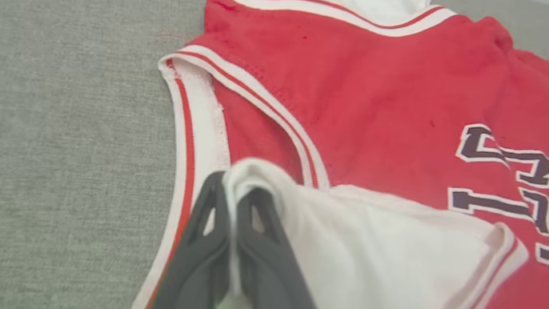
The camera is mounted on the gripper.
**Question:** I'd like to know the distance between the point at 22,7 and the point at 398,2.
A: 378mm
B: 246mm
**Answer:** B

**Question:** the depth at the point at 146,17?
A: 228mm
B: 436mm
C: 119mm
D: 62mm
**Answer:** A

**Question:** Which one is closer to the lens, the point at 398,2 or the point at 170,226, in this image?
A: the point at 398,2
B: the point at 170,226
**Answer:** B

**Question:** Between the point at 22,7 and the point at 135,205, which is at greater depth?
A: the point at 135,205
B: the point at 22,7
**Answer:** B

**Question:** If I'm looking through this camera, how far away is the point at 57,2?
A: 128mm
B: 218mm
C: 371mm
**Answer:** B

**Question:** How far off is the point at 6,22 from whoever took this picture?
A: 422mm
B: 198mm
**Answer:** B

